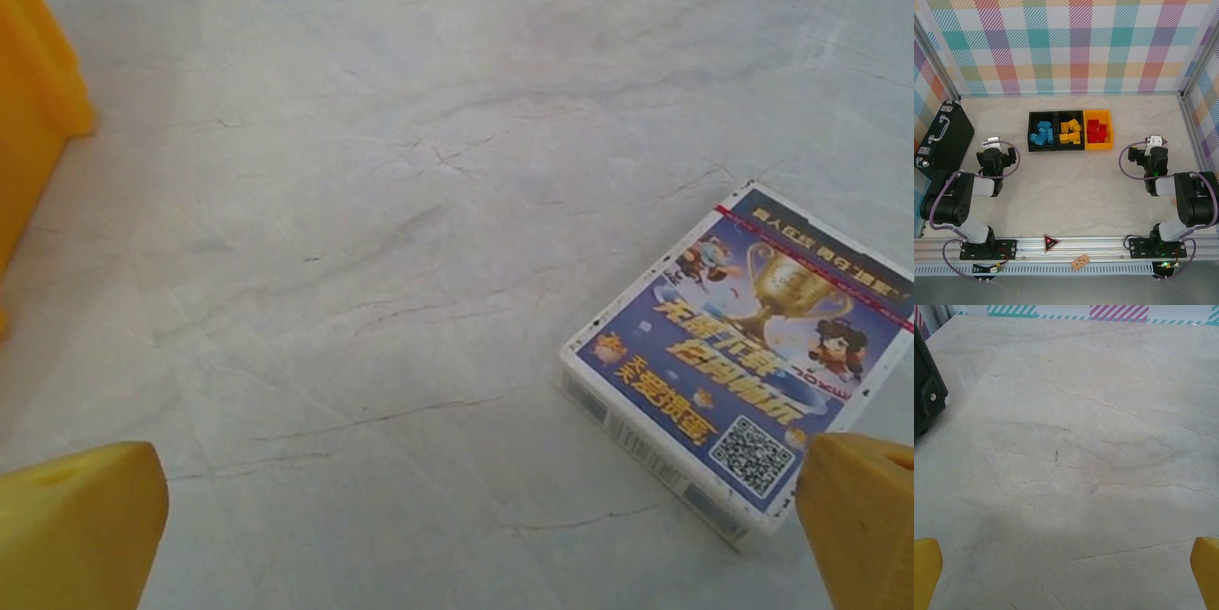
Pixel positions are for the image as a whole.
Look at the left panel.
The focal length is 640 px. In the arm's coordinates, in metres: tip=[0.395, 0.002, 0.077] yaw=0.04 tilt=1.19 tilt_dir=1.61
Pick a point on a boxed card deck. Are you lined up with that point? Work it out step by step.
Boxed card deck: pixel (751, 354)
Where the gripper would land, going straight down: (479, 587)
Offset right in the image ≈ 0.068 m
Offset up in the image ≈ 0.047 m
Image right, in the arm's axes = (cos(yaw), sin(yaw)) = (cos(0.04), sin(0.04)) = (0.999, 0.040)
Image up, in the arm's axes = (-sin(yaw), cos(yaw)) = (-0.040, 0.999)
Move = offset right × image right + offset up × image up = 0.068 × (0.999, 0.040) + 0.047 × (-0.040, 0.999) = (0.066, 0.050) m
New position = tip + move = (0.395, 0.002) + (0.066, 0.050) = (0.461, 0.052) m
Distance to move = √(0.066² + 0.050²) = 0.083 m
Lined up (within 0.02 m)? 0.083 ≥ 0.02, so no
